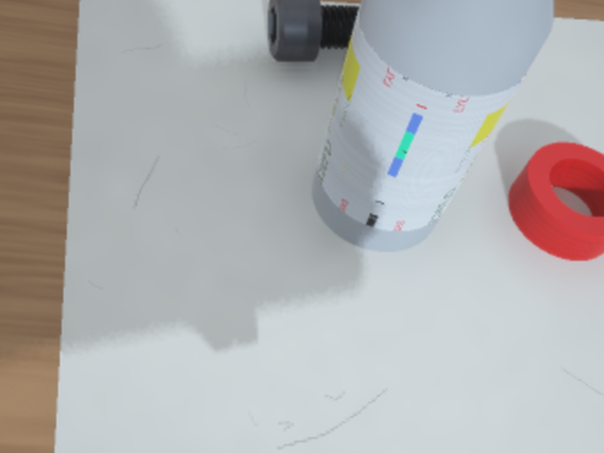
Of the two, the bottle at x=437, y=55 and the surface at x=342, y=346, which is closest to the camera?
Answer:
bottle at x=437, y=55
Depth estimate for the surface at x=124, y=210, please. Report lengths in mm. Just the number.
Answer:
239
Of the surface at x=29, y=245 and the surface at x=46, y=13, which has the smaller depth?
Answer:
surface at x=29, y=245
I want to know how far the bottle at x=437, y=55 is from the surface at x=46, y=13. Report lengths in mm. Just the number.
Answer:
209
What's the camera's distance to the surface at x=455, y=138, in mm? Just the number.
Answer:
197
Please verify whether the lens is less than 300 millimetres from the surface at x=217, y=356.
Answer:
yes
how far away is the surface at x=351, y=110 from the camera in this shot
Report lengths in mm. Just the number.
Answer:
207
